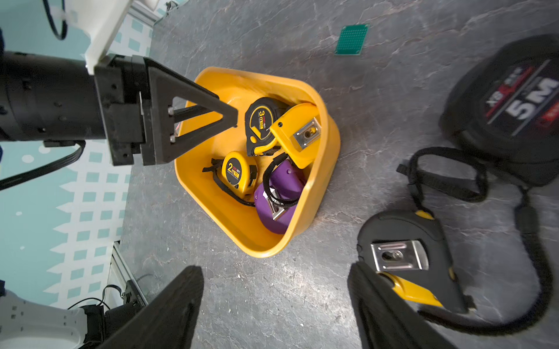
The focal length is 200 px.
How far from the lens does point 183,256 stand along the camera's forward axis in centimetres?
39.3

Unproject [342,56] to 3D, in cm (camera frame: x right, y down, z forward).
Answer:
(7.7, -11.9, 22.2)

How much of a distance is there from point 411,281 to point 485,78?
0.131 metres

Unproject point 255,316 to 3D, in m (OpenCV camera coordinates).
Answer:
(-0.026, 0.188, 0.266)

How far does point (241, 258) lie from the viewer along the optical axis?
293 millimetres

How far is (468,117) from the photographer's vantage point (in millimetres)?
122

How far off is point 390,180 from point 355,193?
0.113 feet

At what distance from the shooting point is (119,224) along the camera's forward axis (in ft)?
2.255

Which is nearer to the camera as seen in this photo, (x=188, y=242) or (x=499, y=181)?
(x=499, y=181)

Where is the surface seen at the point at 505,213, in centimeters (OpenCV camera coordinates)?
(16.2, 2.9, 13.7)

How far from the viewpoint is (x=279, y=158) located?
0.756ft

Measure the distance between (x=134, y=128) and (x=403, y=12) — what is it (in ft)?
0.855

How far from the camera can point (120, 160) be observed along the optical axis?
0.158m

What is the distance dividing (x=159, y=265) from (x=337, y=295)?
430mm

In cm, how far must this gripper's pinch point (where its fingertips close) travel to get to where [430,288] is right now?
11.6

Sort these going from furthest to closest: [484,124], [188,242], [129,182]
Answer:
[129,182] > [188,242] > [484,124]

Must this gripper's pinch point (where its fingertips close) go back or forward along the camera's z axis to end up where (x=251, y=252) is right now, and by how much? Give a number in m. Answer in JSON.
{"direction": "forward", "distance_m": 0.101}

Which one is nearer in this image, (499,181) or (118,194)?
(499,181)

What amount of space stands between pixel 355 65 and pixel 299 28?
0.104 metres

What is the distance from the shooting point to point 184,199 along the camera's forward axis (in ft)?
1.350

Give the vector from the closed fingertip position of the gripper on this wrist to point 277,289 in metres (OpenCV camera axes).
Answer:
(0.003, 0.092, 0.152)

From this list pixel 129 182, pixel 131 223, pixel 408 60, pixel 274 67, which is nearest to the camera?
pixel 408 60

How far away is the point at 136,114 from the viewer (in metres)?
0.151

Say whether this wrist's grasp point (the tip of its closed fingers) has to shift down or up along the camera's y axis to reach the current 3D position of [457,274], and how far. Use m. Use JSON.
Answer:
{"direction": "down", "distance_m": 0.024}

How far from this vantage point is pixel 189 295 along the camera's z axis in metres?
0.086

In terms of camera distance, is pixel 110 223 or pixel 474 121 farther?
pixel 110 223

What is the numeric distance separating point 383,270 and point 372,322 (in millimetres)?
90
